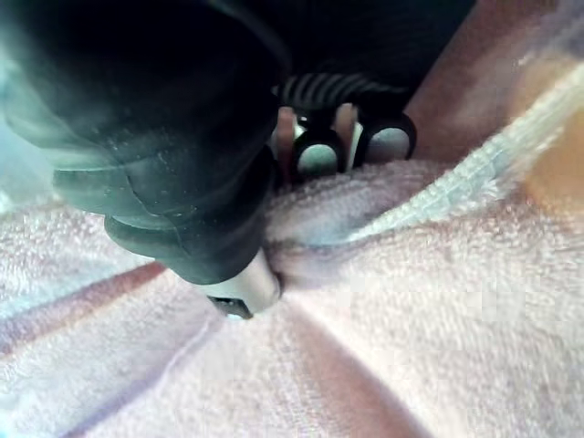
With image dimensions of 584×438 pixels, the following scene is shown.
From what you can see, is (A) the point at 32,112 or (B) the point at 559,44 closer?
(A) the point at 32,112

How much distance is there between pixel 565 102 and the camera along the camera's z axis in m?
0.098

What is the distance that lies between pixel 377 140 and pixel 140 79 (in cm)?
6.5

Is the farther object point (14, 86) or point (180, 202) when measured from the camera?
point (180, 202)

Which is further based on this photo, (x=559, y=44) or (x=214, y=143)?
(x=559, y=44)

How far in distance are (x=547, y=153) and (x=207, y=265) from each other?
12.9 centimetres

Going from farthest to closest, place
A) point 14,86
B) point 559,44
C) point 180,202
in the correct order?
1. point 559,44
2. point 180,202
3. point 14,86

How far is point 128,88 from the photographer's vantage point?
0.038 meters

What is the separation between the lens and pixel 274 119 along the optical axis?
64 millimetres

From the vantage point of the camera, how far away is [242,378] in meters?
0.103

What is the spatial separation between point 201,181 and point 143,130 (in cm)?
1.5

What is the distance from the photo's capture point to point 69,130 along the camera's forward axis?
40 mm

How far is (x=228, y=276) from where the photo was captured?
7.4 cm

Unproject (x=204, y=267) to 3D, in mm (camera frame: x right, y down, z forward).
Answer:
(-20, 9, 69)

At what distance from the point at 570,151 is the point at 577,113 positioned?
0.014 meters

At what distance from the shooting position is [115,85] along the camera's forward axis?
0.122 feet

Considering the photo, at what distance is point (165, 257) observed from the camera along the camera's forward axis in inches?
2.59

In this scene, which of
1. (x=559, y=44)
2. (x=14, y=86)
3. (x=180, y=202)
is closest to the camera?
(x=14, y=86)

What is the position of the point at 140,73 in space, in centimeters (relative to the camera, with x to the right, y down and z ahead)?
(-2.0, -2.2, 3.8)

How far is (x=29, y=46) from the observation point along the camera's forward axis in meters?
0.032

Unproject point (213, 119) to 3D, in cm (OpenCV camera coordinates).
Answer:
(-1.3, -2.1, 5.1)

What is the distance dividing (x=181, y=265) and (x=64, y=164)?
31mm

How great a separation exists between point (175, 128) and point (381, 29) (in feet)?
0.231
